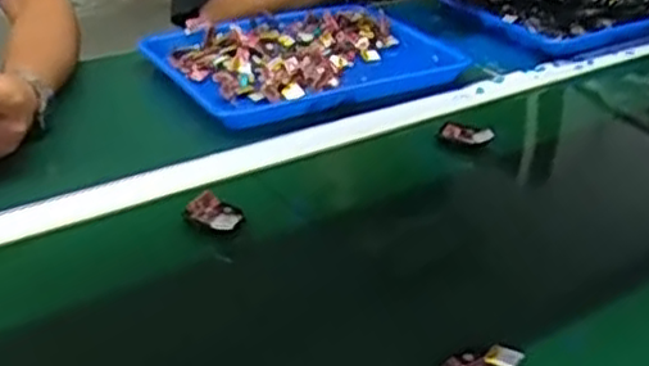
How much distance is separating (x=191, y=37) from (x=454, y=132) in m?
0.345

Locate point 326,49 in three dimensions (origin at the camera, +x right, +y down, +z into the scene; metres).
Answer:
(0.002, -0.157, 0.979)

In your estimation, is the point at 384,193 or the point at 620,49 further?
the point at 384,193

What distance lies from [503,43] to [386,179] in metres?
0.452

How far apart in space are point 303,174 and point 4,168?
2.174ft

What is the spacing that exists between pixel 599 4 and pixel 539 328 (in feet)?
4.741

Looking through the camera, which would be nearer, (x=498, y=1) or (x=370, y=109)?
(x=370, y=109)

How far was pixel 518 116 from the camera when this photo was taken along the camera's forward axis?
2.331 meters

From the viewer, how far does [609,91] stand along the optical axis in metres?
1.391

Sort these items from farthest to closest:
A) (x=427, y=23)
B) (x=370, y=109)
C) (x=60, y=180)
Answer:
(x=427, y=23) > (x=370, y=109) > (x=60, y=180)

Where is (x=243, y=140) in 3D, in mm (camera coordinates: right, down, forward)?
(-82, -43, 843)

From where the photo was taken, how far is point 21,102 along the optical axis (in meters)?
0.717

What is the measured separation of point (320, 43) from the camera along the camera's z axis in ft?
3.246

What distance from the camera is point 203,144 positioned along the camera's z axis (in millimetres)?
856

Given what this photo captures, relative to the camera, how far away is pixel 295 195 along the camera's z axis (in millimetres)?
1406

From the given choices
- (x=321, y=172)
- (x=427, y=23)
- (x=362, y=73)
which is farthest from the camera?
(x=321, y=172)

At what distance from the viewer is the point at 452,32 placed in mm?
1106

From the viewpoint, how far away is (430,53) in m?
1.032

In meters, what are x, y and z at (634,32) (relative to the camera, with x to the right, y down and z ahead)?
(0.410, -0.199, 1.097)

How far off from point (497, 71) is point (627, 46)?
8.27 inches

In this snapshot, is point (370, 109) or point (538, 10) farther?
point (538, 10)

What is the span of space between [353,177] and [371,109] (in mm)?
556

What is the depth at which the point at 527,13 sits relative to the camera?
115.8 cm
